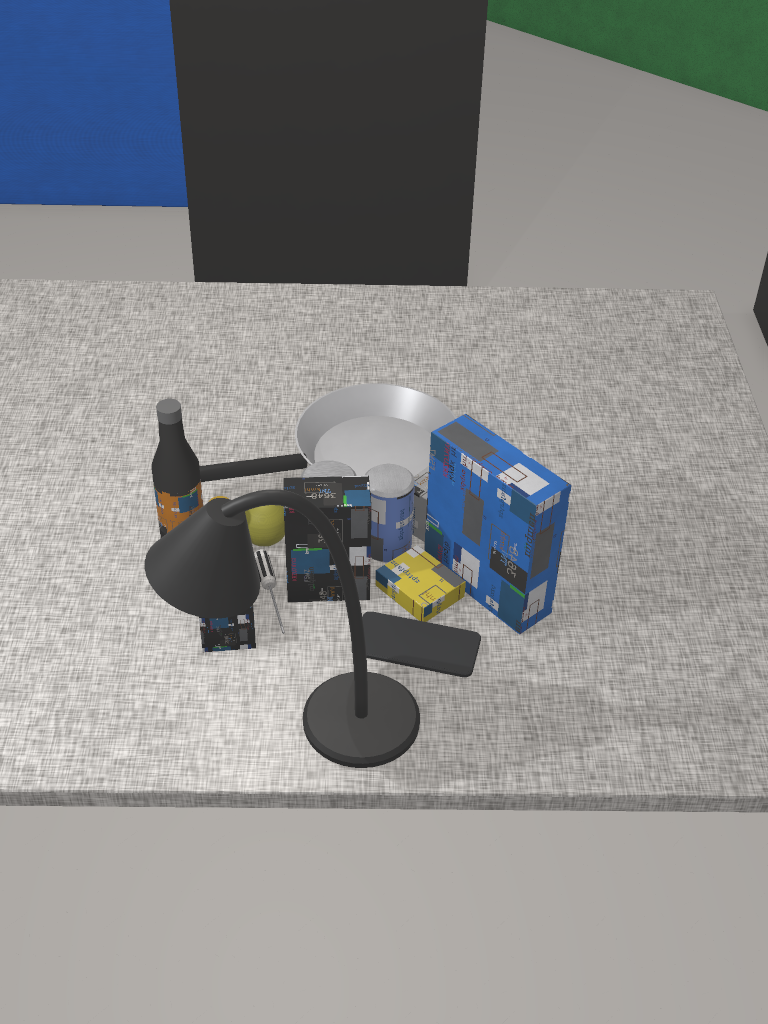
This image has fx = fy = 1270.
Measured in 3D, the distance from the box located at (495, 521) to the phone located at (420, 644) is 0.2 metres.
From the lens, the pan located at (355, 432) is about 1.9 metres away.
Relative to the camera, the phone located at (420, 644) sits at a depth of 1.6 metres.
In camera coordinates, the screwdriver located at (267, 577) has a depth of 1.6 metres.
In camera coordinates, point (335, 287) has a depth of 2.2 metres.
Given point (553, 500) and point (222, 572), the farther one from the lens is point (553, 500).
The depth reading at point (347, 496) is 1.5 metres.
